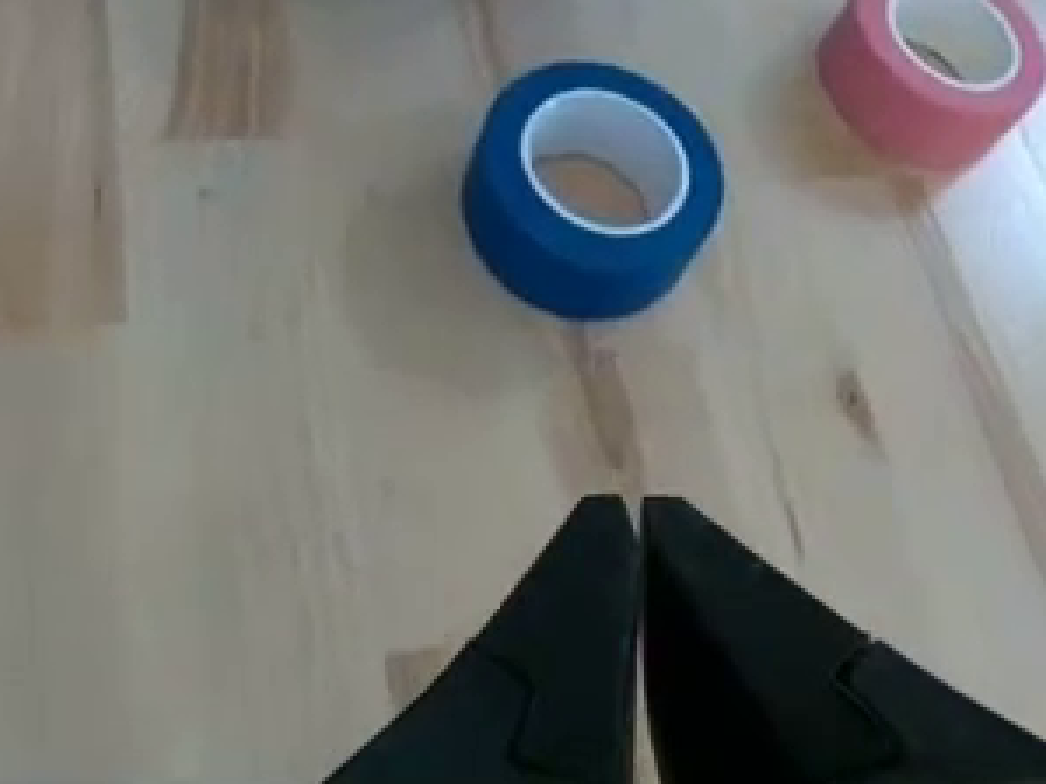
### Which way do you tap the blue tape roll near 582,267, right or left in this view, to close the gap between it and the pink roll near 932,50?
right

### If the pink roll near 932,50 were shoved sideways into the blue tape roll near 582,267, which side of the pink roll near 932,50 would take the hit, right or left, as the camera sees it?
left

